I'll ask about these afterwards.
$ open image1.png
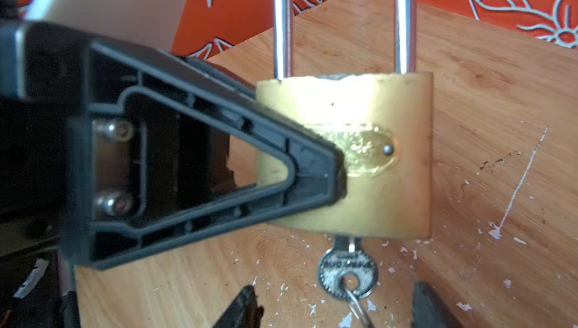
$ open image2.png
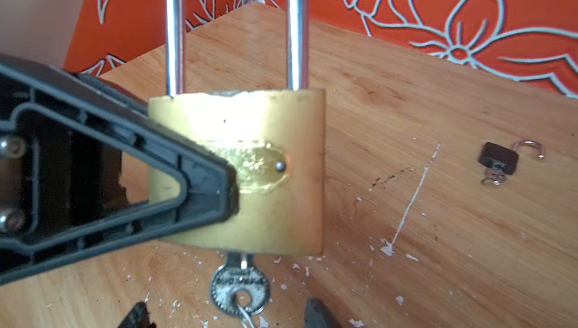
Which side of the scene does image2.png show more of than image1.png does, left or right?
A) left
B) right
B)
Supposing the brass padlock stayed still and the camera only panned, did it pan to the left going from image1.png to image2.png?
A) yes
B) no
B)
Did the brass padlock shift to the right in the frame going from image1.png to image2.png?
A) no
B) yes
A)
